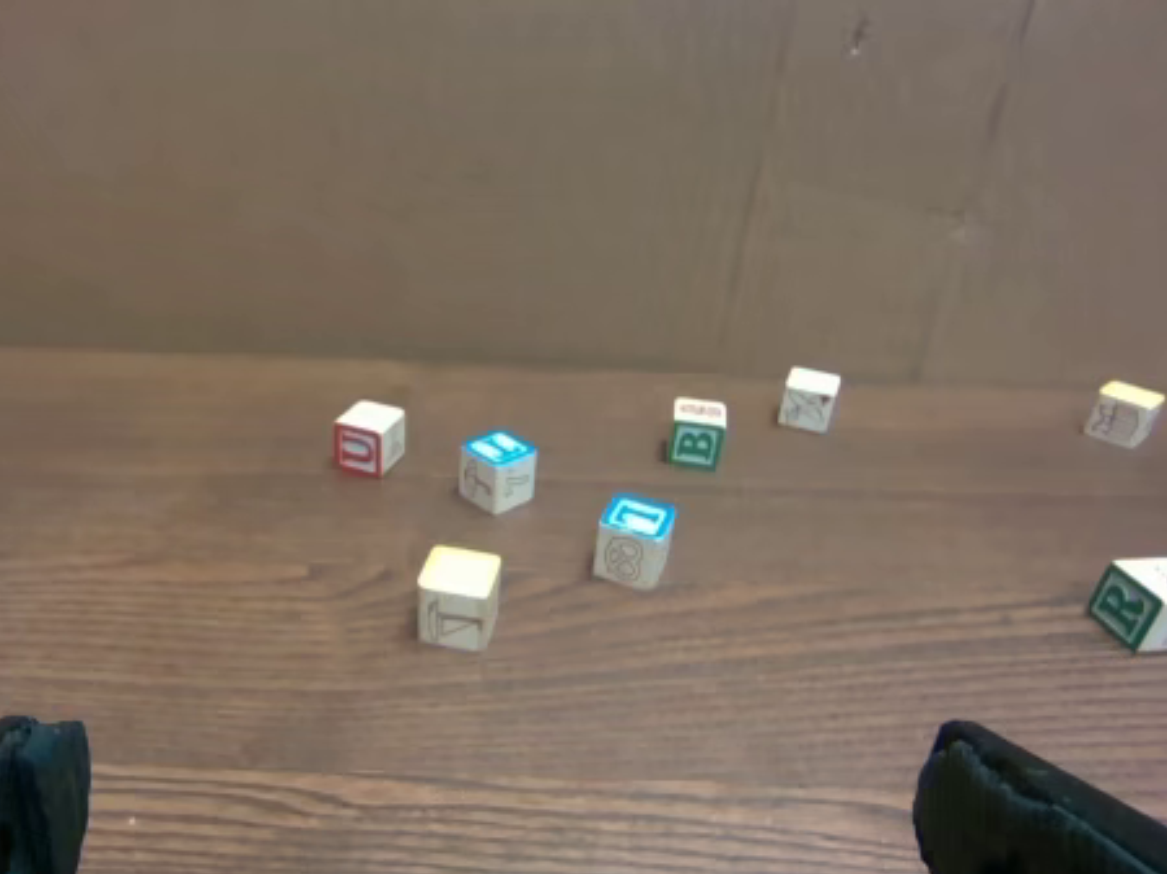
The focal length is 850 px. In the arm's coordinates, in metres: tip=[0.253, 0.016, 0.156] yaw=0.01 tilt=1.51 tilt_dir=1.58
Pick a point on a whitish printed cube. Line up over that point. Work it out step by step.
Whitish printed cube: pixel (1155, 605)
Where the gripper would land: below the image
Offset right in the image: about 0.300 m
Offset up in the image: about 0.218 m
Image right, in the arm's axes = (cos(yaw), sin(yaw)) = (cos(0.01), sin(0.01)) = (1.000, 0.010)
Image up, in the arm's axes = (-sin(yaw), cos(yaw)) = (-0.010, 1.000)
Move = offset right * image right + offset up * image up = 0.300 * (1.000, 0.010) + 0.218 * (-0.010, 1.000) = (0.298, 0.221) m
New position = tip + move = (0.253, 0.016) + (0.298, 0.221) = (0.551, 0.237) m
Distance to move = sqrt(0.298^2 + 0.221^2) = 0.371 m
Lined up already (within 0.02 m)? 0.371 >= 0.02, so no
